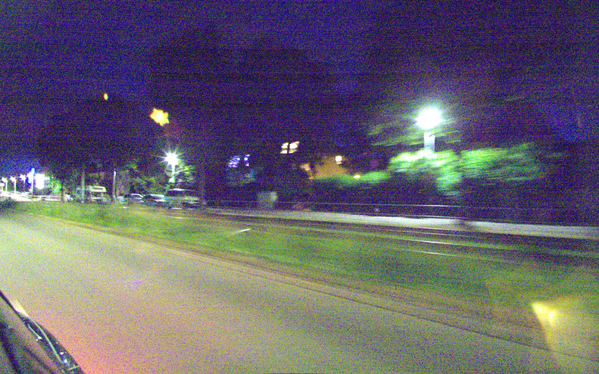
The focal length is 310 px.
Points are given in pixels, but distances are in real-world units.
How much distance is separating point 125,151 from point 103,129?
339cm

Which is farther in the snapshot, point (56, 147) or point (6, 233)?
point (56, 147)

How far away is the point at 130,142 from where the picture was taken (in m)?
39.6

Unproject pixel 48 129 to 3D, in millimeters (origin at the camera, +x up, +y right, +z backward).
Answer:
(9265, -41357, -52279)

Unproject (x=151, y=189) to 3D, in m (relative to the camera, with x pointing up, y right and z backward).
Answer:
(-0.45, -22.28, -48.42)

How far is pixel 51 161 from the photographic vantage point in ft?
168

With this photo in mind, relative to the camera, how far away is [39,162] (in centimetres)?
5117

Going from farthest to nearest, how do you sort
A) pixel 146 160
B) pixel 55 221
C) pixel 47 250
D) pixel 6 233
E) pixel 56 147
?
pixel 56 147 > pixel 146 160 > pixel 55 221 > pixel 6 233 > pixel 47 250

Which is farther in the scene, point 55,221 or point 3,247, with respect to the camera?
point 55,221

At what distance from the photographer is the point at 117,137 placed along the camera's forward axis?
1436 inches

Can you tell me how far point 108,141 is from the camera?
119 ft

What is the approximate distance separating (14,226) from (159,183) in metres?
32.9

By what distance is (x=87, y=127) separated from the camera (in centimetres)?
3560

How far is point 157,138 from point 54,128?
19.7 metres

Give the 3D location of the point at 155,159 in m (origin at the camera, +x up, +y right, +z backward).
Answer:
(3.94, -21.47, -47.99)

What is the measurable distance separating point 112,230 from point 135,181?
39.5 meters

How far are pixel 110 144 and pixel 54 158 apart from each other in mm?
22560

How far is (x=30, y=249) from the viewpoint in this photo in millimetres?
8637

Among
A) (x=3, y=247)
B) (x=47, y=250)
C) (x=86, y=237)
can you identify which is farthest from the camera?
(x=86, y=237)

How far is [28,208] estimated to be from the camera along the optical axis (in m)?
22.8

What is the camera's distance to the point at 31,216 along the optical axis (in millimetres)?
20615

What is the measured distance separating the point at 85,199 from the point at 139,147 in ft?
34.1

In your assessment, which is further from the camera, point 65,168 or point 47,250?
point 65,168
